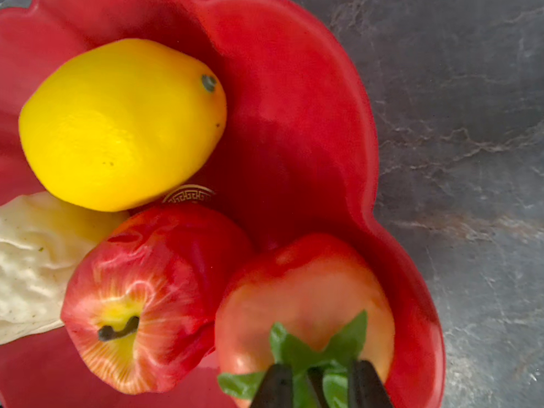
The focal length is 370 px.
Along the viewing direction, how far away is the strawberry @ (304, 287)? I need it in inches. ~4.4 in
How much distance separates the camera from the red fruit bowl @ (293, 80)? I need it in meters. ~0.130 m
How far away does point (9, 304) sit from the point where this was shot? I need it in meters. ~0.179 m
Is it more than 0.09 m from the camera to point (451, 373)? Yes
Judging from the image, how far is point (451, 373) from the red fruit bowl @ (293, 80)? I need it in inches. ~5.3 in
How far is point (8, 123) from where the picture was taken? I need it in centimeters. ~20.2 cm
